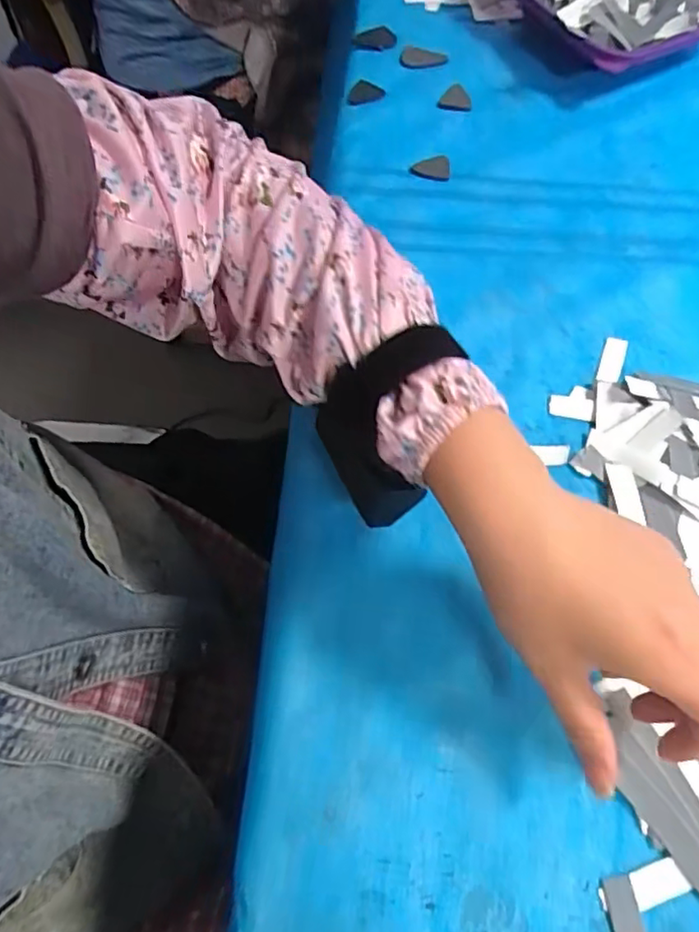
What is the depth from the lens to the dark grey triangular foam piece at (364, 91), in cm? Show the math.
Edge pixels: (347, 100), (385, 92)
Real span parallel to the image plane: about 3.0 cm
Span in pixels = sqrt((385 - 347)^2 + (100 - 92)^2) = 39 px
Focal length: about 590 px
Distance = focal length * real span / span in pixels = 590 * 3.0 / 39 = 45.4 cm
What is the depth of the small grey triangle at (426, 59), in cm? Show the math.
Edge pixels: (400, 54), (445, 63)
Real span parallel to the image plane: about 3.8 cm
Span in pixels = sqrt((445 - 400)^2 + (63 - 54)^2) = 46 px
Distance = focal length * real span / span in pixels = 590 * 3.8 / 46 = 48.7 cm
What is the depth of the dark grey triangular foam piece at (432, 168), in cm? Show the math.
Edge pixels: (409, 169), (450, 169)
Real span parallel to the image plane: about 3.1 cm
Span in pixels = 450 - 409 = 41 px
Distance = focal length * real span / span in pixels = 590 * 3.1 / 41 = 44.6 cm
